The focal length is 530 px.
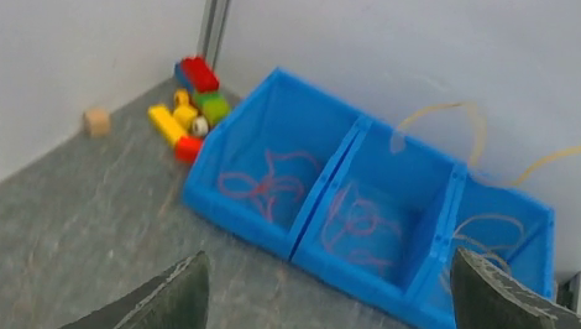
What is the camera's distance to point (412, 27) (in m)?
0.768

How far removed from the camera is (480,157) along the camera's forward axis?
2.679ft

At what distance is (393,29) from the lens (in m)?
0.783

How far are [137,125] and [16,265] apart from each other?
27.2 centimetres

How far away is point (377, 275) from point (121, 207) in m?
0.342

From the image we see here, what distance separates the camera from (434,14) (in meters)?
0.744

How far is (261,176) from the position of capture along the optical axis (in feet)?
2.557

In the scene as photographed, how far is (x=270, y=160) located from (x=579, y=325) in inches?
28.66

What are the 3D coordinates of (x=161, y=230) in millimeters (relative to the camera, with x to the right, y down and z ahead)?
(-158, 83, 671)

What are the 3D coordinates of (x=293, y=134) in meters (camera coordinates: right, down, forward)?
(0.007, -0.046, 0.834)

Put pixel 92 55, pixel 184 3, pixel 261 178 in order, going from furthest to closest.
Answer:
pixel 184 3
pixel 261 178
pixel 92 55

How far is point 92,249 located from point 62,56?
228 mm

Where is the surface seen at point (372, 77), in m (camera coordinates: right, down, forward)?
(0.131, -0.136, 0.837)

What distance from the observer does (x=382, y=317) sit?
2.182 ft

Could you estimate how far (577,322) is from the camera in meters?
0.089

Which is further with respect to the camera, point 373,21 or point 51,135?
point 373,21

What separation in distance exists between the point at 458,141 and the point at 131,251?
0.503 metres

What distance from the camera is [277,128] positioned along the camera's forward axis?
2.748 ft

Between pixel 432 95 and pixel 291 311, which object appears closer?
pixel 291 311

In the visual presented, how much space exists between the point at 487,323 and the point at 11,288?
57.2 cm

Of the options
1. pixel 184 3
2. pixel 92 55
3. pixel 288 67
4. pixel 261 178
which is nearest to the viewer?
pixel 92 55

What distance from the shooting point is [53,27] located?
0.619 m
